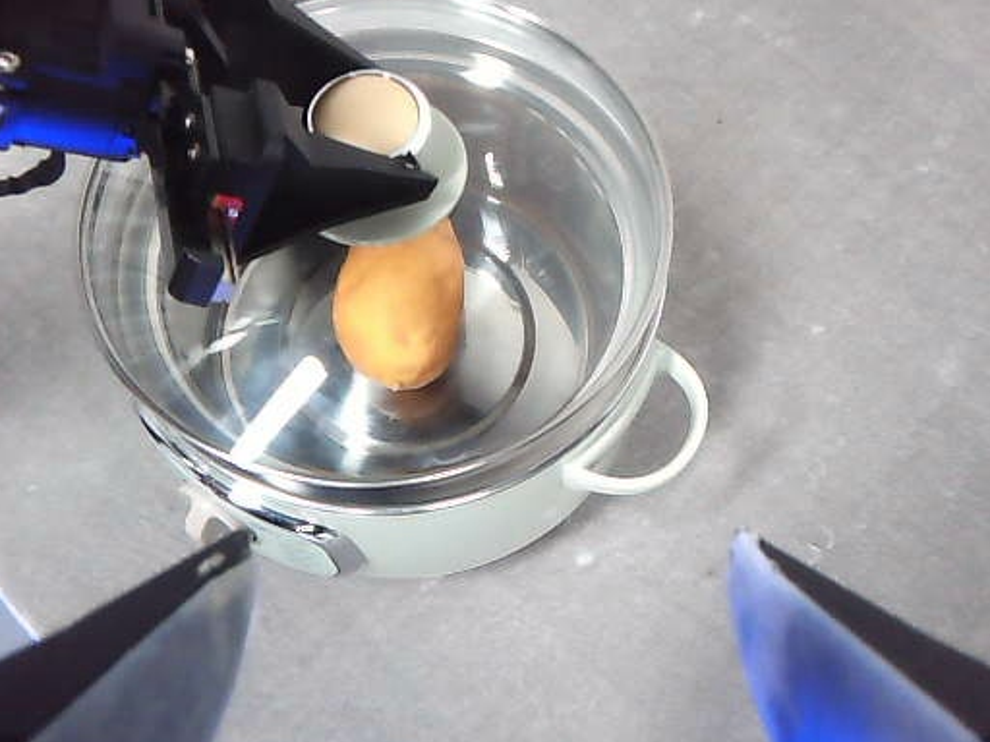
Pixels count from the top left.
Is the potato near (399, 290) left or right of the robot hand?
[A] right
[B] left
[B]
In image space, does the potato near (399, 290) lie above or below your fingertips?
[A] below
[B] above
[B]
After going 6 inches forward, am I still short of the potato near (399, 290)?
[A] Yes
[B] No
[A]
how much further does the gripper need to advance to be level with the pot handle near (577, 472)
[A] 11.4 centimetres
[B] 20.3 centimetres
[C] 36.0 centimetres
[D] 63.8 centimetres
[B]
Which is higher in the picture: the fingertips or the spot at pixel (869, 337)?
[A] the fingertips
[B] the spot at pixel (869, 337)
[B]
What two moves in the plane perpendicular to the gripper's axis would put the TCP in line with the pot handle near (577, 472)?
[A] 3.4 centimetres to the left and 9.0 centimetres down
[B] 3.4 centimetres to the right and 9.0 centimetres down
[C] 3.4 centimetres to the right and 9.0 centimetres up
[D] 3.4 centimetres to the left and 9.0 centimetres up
[B]
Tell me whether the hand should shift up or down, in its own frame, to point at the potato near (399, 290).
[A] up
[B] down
[B]
